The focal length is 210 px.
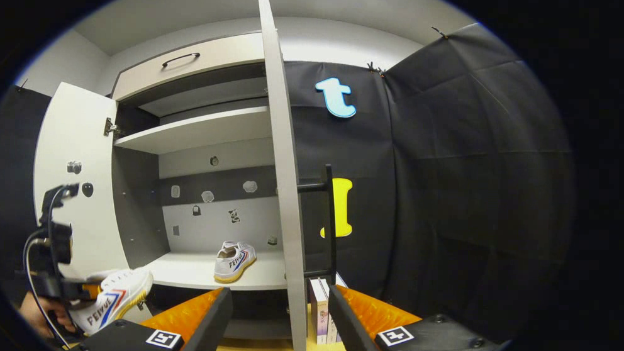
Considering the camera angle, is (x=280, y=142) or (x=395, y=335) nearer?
(x=395, y=335)

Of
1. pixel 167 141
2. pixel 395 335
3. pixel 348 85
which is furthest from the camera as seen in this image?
pixel 348 85

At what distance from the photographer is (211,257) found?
56.5 centimetres

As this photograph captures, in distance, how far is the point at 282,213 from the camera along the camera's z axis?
0.16 metres

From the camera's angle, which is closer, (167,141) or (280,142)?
(280,142)

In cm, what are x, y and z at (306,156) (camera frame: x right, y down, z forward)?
(-2.6, -10.2, 93.8)

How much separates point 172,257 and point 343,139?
3.112 feet

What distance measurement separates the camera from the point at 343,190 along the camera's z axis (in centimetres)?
96.0

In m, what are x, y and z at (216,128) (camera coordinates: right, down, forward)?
(-0.252, -0.153, 0.493)

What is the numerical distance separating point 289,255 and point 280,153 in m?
0.10

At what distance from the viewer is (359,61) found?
110.5cm

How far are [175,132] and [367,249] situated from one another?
101.8 cm

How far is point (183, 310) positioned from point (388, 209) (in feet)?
3.42

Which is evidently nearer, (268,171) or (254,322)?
(254,322)

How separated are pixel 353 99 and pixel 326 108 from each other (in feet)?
0.60

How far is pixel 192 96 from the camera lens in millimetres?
530

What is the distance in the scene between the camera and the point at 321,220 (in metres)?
0.93

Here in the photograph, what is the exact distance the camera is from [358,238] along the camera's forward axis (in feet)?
3.15

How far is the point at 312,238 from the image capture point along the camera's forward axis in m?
0.91

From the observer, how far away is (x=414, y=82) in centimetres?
83.9

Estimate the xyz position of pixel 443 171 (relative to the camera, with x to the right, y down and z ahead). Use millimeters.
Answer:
(574, -40, 744)

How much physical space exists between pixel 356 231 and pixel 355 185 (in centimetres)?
25.9

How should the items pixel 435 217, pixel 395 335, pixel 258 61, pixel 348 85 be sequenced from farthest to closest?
pixel 348 85
pixel 435 217
pixel 258 61
pixel 395 335
